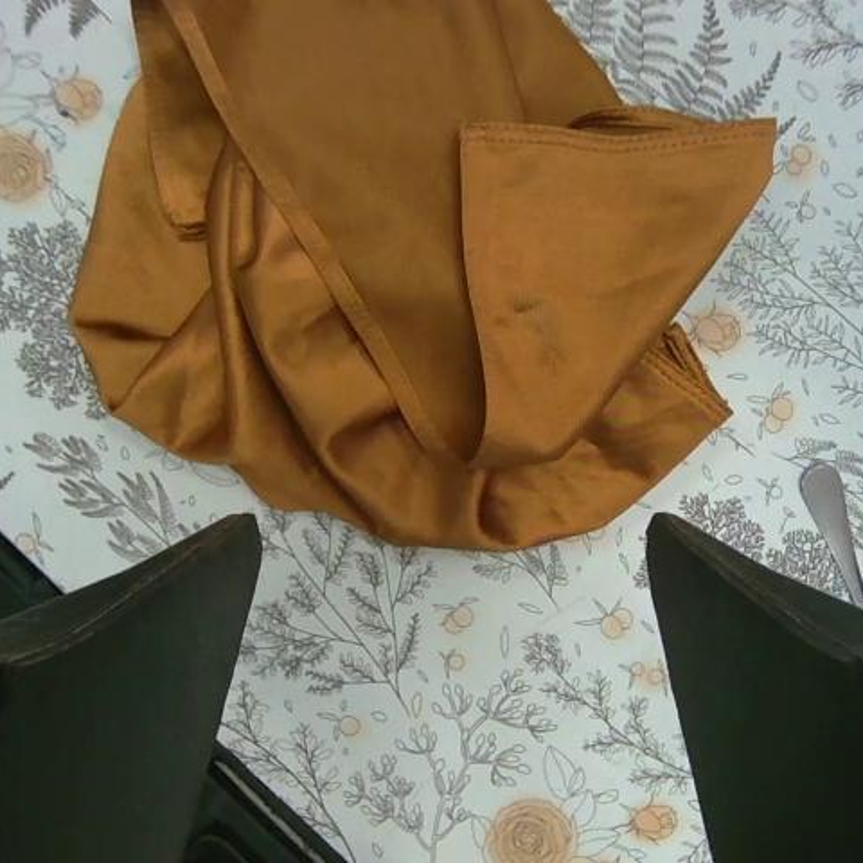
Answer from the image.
Prompt: Would a small leftward shift of the gripper, as seen by the wrist camera, take it away from or toward the silver spoon @ (822, 486)?
(A) toward
(B) away from
Response: (B)

Prompt: Drag the silver spoon @ (822, 486) horizontally toward the nearest side edge of the frame. Which of its sides is at the back, left or right?
(A) left
(B) right
Response: (A)

